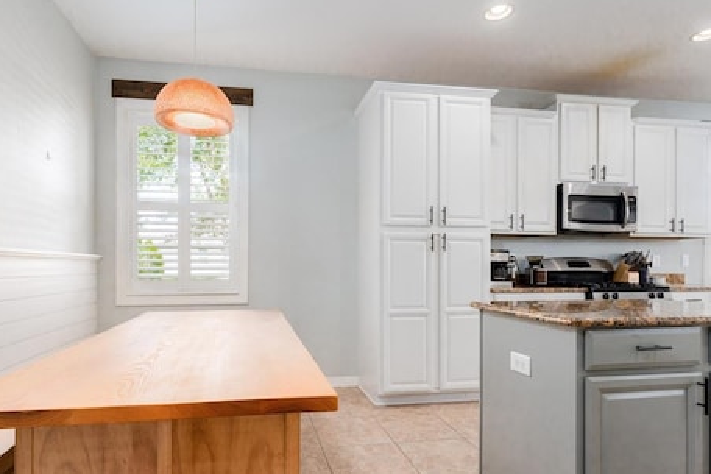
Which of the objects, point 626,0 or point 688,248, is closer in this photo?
point 626,0

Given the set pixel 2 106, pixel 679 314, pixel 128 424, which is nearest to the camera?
pixel 128 424

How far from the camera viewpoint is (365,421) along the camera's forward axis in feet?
10.6

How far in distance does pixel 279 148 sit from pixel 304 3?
132 centimetres

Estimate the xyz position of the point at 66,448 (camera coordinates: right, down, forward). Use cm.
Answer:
(-71, 52, 108)

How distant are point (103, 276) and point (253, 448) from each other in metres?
3.18

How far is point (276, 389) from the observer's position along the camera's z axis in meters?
1.10

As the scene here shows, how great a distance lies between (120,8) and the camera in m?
3.13

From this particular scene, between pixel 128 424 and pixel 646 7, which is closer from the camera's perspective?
pixel 128 424

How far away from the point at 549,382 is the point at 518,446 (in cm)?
40

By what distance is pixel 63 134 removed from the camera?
319 centimetres

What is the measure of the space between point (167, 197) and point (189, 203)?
0.19 meters

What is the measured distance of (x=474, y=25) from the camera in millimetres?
3438

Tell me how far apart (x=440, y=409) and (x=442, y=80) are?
2941 mm

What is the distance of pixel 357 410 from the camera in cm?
348

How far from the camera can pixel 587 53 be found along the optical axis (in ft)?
13.0

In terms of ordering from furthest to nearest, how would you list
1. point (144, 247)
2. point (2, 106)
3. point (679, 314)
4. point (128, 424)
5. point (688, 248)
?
point (688, 248), point (144, 247), point (2, 106), point (679, 314), point (128, 424)

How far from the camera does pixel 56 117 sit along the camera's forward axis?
3089mm

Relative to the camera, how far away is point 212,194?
4005 millimetres

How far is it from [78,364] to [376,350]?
8.50 feet

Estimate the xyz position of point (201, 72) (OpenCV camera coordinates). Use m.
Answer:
(-1.32, -1.40, 4.02)

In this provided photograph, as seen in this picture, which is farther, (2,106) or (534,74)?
(534,74)

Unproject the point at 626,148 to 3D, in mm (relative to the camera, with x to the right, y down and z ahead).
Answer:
(2513, -807, 4478)
